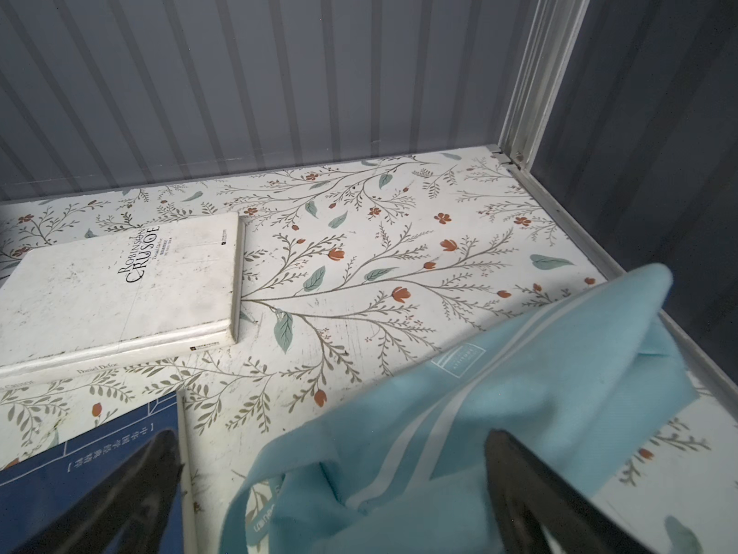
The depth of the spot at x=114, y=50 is 32.2 centimetres.
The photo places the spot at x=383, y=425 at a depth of 17.0 centimetres.
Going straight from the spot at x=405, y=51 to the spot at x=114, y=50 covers 33.8 centimetres.
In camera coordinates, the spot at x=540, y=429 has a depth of 12.3 centimetres.
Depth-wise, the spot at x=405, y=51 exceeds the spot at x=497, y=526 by 27.1 centimetres.
